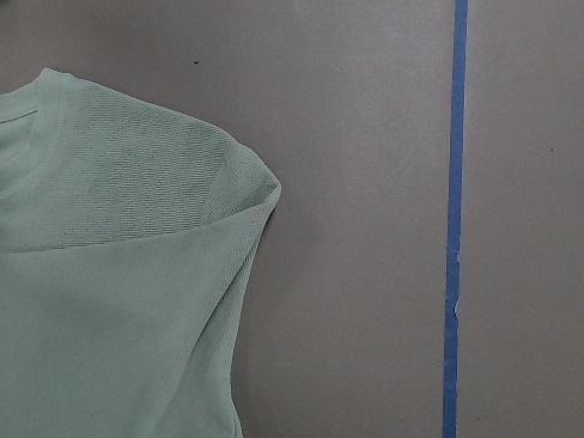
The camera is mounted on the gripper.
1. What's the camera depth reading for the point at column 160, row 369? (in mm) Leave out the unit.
409
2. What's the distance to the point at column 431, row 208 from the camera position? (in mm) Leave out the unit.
431
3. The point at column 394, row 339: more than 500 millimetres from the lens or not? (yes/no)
No.
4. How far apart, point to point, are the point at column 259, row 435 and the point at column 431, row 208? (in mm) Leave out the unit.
213
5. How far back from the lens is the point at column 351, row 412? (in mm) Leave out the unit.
402
